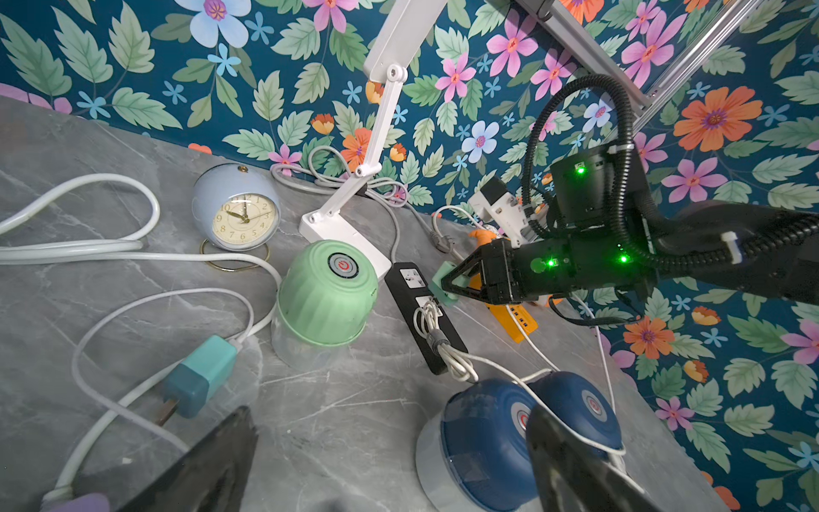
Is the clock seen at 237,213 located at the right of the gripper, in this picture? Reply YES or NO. NO
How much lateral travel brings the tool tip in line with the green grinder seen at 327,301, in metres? left: 0.056
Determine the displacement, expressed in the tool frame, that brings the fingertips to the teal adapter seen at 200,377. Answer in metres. left: 0.144, down: 0.081, forward: 0.089
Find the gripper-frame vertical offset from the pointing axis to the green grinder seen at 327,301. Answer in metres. down: 0.048
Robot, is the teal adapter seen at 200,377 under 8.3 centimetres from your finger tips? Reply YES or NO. NO
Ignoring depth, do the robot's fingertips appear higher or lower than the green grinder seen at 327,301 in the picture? lower
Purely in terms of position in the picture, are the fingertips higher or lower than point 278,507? higher
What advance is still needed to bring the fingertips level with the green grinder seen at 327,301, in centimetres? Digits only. 13.2
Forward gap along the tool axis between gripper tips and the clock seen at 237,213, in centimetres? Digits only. 22.7
